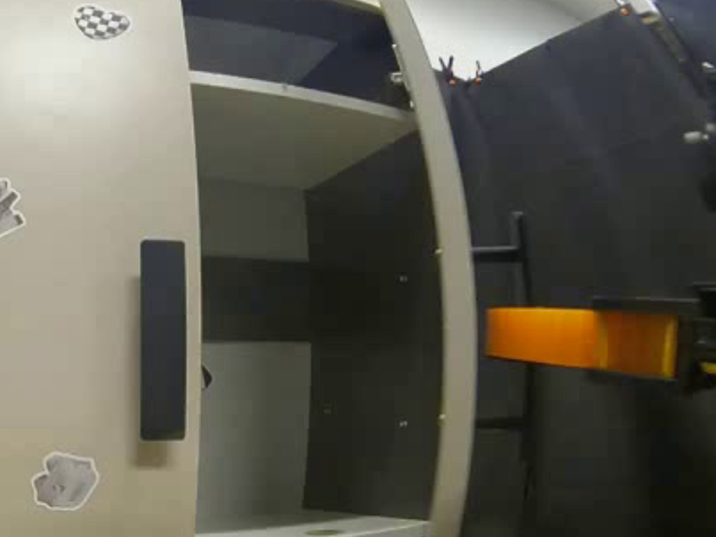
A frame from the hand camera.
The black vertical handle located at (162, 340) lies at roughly 32 centimetres from the camera.
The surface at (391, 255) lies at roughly 60 centimetres from the camera.
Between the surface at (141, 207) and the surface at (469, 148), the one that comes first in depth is the surface at (141, 207).
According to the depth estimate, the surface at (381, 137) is 59 centimetres from the camera.
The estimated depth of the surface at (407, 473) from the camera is 54 centimetres.
